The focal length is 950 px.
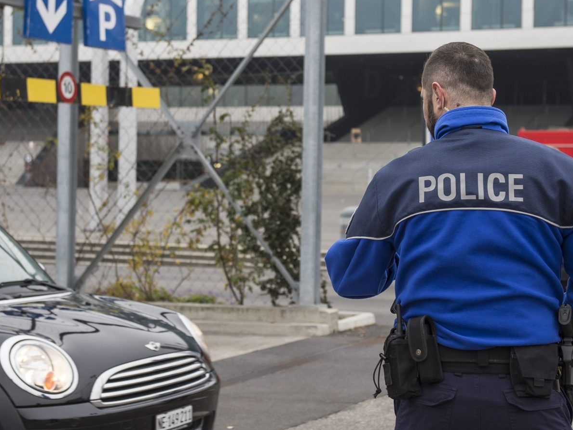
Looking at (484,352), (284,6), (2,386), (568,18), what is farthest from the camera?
(568,18)

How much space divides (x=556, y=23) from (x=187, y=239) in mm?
38825

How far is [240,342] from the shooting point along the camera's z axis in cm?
934

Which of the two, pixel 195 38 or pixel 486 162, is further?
pixel 195 38

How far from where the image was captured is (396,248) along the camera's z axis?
2.84 metres

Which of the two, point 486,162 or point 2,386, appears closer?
point 486,162

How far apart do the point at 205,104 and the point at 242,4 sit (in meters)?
23.0

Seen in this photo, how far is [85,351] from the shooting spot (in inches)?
175

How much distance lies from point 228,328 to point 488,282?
294 inches

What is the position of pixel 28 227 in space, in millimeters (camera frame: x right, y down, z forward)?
(-6334, 296, 23255)

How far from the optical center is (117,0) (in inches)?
384

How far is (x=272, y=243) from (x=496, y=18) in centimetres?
3889

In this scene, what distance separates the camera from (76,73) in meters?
9.67

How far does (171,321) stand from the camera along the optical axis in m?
5.33

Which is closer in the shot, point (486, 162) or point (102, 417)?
point (486, 162)

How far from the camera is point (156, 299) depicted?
35.2 feet

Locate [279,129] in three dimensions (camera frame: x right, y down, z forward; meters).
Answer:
(-0.07, -0.93, 10.28)

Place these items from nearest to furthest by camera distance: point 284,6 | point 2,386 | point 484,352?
point 484,352
point 2,386
point 284,6

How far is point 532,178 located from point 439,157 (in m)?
0.26

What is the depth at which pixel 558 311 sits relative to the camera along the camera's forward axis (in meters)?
2.72

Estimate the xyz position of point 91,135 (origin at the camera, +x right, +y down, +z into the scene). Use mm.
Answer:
(-2307, -941, 11184)

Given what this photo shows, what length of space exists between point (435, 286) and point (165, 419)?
2.29 meters

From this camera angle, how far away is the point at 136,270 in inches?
421
